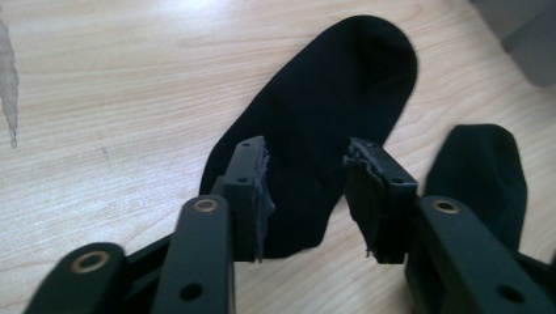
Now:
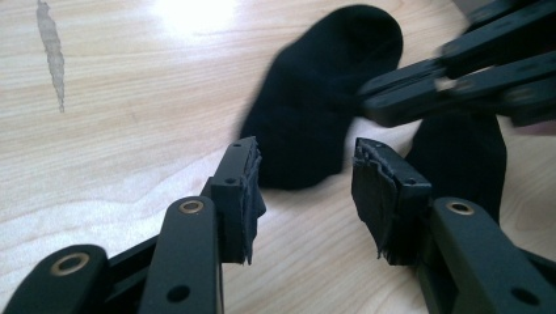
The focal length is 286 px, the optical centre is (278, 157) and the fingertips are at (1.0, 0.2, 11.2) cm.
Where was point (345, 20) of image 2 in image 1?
[355, 32]
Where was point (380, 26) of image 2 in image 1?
[393, 50]
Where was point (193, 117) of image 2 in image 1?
[177, 152]
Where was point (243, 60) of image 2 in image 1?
[238, 79]
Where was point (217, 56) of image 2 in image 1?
[207, 74]
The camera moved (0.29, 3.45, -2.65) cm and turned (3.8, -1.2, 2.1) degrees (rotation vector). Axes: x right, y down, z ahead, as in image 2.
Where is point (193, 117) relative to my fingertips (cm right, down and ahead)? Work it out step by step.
In image 1: (177, 152)
Lens distortion: small
Corrected for the turn = (177, 152) rotated by (-3.8, 1.2, -2.1) degrees = (184, 175)
Disparity in y = 175 - 117 = 58 px
Pixels from centre = 175 - 157 = 18 px
Depth = (focal length · move down - pixels from centre · move ahead) / disparity = (286 · 3.45 - 18 · (-2.65)) / 58 = (986.7 - (-47.7)) / 58 = 1034.4 / 58 = 17.8 cm
Right of the camera = (x - centre x) · depth / focal length = (193 - 278) · 17.8 / 286 = -5.3 cm
Down from the camera = (y - centre y) · depth / focal length = (117 - 157) · 17.8 / 286 = -2.5 cm
From the fingertips = (right, down, depth) - fingertips = (-5.3, -2.5, 17.8) - (1.0, 0.2, 11.2) = (-6.3, -2.7, 6.6) cm
Between the fingers? no
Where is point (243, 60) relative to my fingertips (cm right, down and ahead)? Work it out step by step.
In image 1: (238, 79)
Lens distortion: small
Corrected for the turn = (238, 79) rotated by (-3.8, 1.2, -2.1) degrees = (242, 101)
Disparity in y = 101 - 60 = 41 px
Pixels from centre = 101 - 157 = -56 px
Depth = (focal length · move down - pixels from centre · move ahead) / disparity = (286 · 3.45 - (-56) · (-2.65)) / 41 = (986.7 - 148.4) / 41 = 838.3 / 41 = 20.4 cm
Right of the camera = (x - centre x) · depth / focal length = (243 - 278) · 20.4 / 286 = -2.5 cm
Down from the camera = (y - centre y) · depth / focal length = (60 - 157) · 20.4 / 286 = -6.9 cm
From the fingertips = (right, down, depth) - fingertips = (-2.5, -6.9, 20.4) - (1.0, 0.2, 11.2) = (-3.5, -7.1, 9.2) cm
Between the fingers? no
